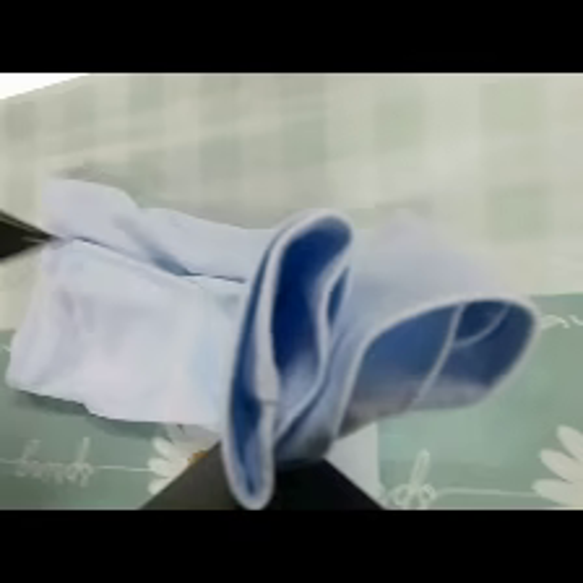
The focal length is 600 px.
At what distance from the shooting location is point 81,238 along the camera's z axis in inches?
22.38

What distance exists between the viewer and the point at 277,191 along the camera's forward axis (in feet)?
1.651

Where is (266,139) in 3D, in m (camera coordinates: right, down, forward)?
(0.012, -0.160, 0.513)

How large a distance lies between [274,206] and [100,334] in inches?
7.51

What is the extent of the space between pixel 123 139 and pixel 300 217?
8.12 inches

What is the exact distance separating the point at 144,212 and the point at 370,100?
8.57 inches

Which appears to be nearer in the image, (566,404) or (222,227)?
(566,404)

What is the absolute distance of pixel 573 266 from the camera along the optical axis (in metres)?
0.404

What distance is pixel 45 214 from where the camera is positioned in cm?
58.9

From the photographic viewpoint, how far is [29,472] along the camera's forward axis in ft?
1.907

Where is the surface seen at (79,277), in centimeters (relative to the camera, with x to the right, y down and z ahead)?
(-15.7, -4.3, 53.9)

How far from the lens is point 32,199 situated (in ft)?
2.024

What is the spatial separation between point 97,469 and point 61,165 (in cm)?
30.5

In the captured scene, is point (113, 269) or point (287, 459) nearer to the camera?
point (287, 459)

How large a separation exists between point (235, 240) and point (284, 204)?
0.051 metres

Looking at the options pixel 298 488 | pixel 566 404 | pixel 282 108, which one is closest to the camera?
pixel 298 488

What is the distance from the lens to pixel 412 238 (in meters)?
0.450

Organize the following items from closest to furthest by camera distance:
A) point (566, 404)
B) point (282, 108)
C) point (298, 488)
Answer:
point (298, 488)
point (566, 404)
point (282, 108)

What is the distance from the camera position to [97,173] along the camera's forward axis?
23.05 inches

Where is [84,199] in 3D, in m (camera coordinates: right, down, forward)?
(-0.161, -0.121, 0.570)

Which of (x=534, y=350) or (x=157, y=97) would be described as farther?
(x=157, y=97)

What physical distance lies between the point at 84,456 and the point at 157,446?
0.267 ft

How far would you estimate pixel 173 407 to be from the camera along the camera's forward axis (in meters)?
0.495
